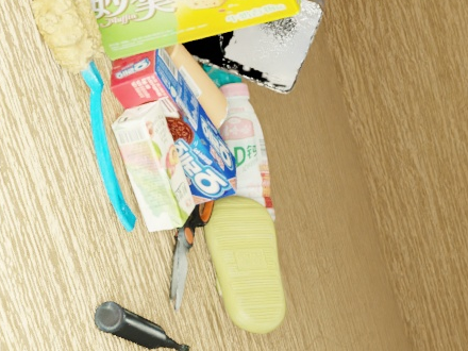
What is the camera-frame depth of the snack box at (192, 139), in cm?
106.2
